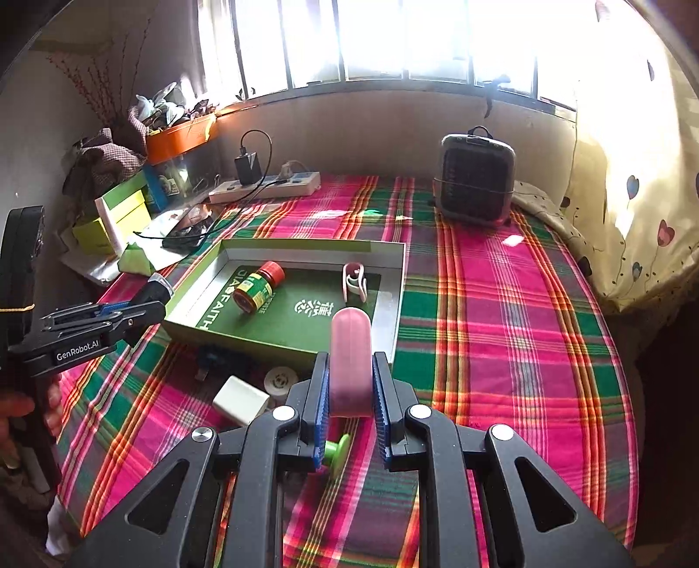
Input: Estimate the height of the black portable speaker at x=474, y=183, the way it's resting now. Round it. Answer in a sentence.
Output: The black portable speaker at x=474, y=183 stands 13 centimeters high.
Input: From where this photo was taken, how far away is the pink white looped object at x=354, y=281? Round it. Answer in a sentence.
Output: The estimated depth of the pink white looped object at x=354, y=281 from the camera is 27 centimeters.
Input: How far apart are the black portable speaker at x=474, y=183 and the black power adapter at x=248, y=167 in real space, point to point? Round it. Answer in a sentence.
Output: The distance of the black portable speaker at x=474, y=183 from the black power adapter at x=248, y=167 is about 44 centimeters.
